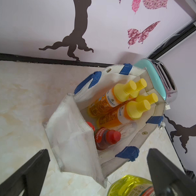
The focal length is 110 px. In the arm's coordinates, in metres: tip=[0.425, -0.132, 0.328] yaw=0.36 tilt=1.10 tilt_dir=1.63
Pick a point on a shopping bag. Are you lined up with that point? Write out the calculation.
Shopping bag: at (73, 135)
Going straight down, the gripper lands at: (45, 163)
Offset right in the picture ≈ 0.021 m
Offset up in the picture ≈ 0.044 m
Picture right, in the arm's axes = (cos(yaw), sin(yaw)) = (cos(0.36), sin(0.36)) = (0.936, 0.352)
Picture up, in the arm's axes = (-sin(yaw), cos(yaw)) = (-0.352, 0.936)
Move = offset right × picture right + offset up × picture up = 0.021 × (0.936, 0.352) + 0.044 × (-0.352, 0.936) = (0.004, 0.049) m
New position = tip + move = (0.425, -0.132) + (0.004, 0.049) = (0.429, -0.083) m
Length of the move = √(0.004² + 0.049²) = 0.049 m
Lined up (within 0.02 m)? 0.049 ≥ 0.02, so no
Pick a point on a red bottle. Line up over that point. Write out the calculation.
Red bottle: at (102, 137)
Going straight down, the gripper lands at: (45, 163)
Offset right in the picture ≈ 0.096 m
Offset up in the picture ≈ 0.048 m
Picture right, in the arm's axes = (cos(yaw), sin(yaw)) = (cos(0.36), sin(0.36)) = (0.936, 0.352)
Picture up, in the arm's axes = (-sin(yaw), cos(yaw)) = (-0.352, 0.936)
Move = offset right × picture right + offset up × picture up = 0.096 × (0.936, 0.352) + 0.048 × (-0.352, 0.936) = (0.073, 0.079) m
New position = tip + move = (0.425, -0.132) + (0.073, 0.079) = (0.498, -0.053) m
Length of the move = √(0.073² + 0.079²) = 0.108 m
Lined up already (within 0.02 m)? 0.108 ≥ 0.02, so no
